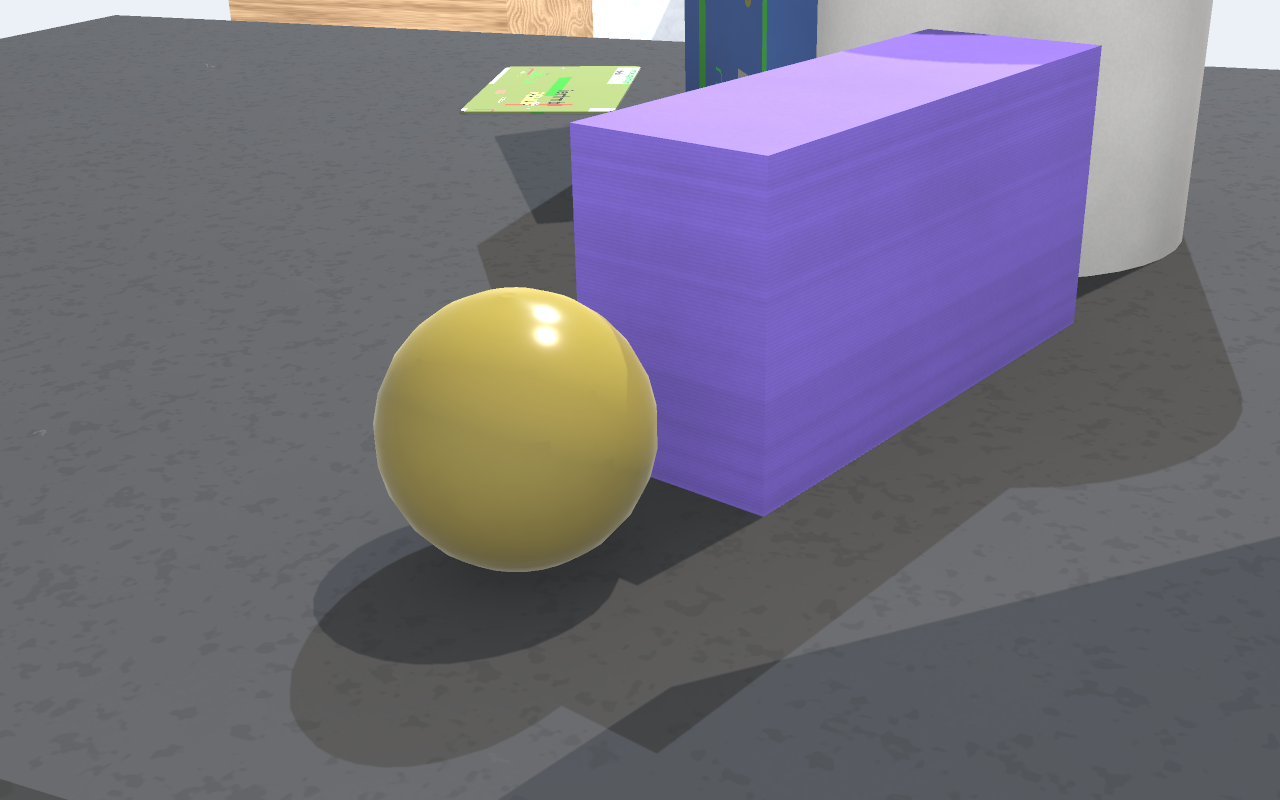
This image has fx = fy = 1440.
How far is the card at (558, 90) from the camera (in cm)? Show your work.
Physical size ≈ 5.4 cm
Edges: (481, 90), (627, 90)
Apparent size = 627 - 481 = 146 px
Depth = focal length · physical size / apparent size = 1440 · 5.4 / 146 = 53.3 cm
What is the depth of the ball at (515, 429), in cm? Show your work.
Physical size ≈ 3.8 cm
Edges: (515, 287), (515, 571)
Apparent size = 571 - 287 = 284 px
Depth = focal length · physical size / apparent size = 1440 · 3.8 / 284 = 19.3 cm
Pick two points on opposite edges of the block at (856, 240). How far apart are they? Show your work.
Physical size ≈ 6.8 cm
Edges: (810, 60), (905, 427)
Apparent size = √((905 - 810)² + (427 - 60)²) = 379 px
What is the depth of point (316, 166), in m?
0.433
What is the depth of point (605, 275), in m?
0.226
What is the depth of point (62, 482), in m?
0.237
